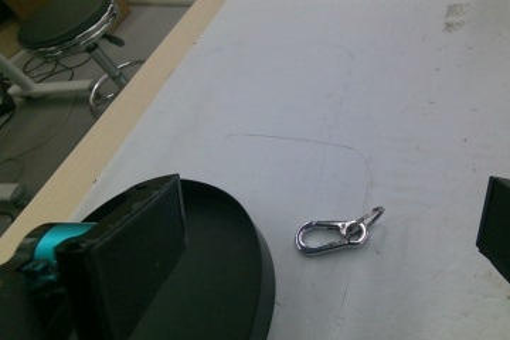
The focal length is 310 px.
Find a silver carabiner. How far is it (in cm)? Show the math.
Position in the image: (353, 230)
Endpoints: (295, 242), (370, 226)
Size in pixels = sqrt((370 - 295)^2 + (242 - 226)^2) = 77 px
True size ≈ 5.1 cm
Depth = focal length * true size / size in pixels = 310 * 5.1 / 77 = 20.5 cm
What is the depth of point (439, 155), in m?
0.229
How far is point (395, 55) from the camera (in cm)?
29.8
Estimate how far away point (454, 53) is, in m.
0.286
